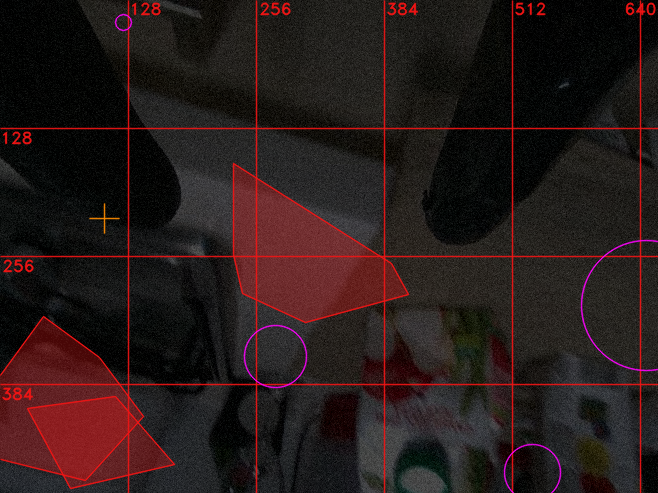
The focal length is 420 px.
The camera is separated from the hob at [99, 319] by thirty-five centimetres.
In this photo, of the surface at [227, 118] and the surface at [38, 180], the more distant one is the surface at [227, 118].
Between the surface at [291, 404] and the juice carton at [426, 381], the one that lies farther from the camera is the surface at [291, 404].
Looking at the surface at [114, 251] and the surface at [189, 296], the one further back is the surface at [189, 296].
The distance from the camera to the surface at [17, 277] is twenty-one centimetres.
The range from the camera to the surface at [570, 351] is twenty-four centimetres.
